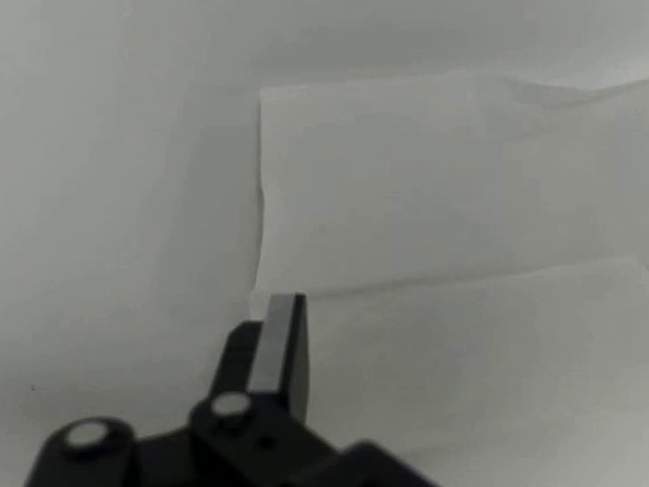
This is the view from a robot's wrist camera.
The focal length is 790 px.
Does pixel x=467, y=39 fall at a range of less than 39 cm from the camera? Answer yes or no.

Yes

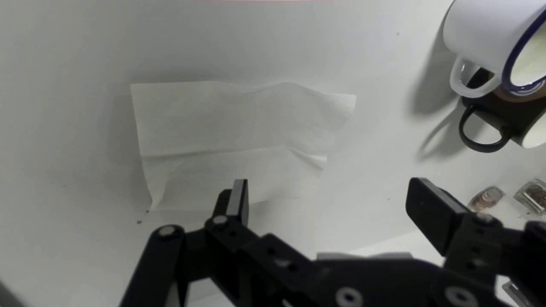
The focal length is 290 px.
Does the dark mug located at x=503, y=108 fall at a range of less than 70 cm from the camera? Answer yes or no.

Yes

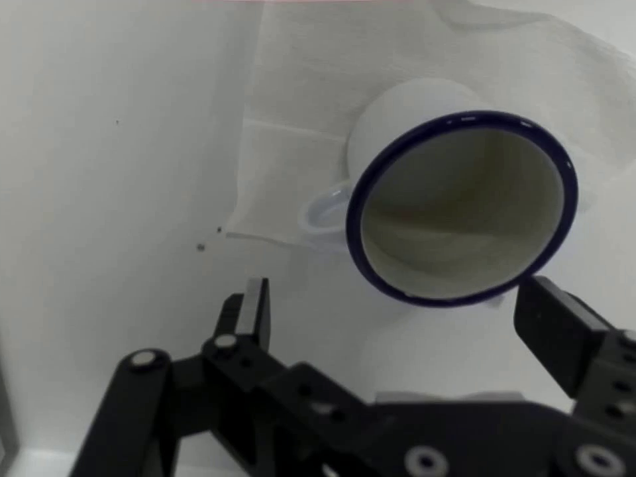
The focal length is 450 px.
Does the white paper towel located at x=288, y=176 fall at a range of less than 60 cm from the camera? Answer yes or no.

Yes

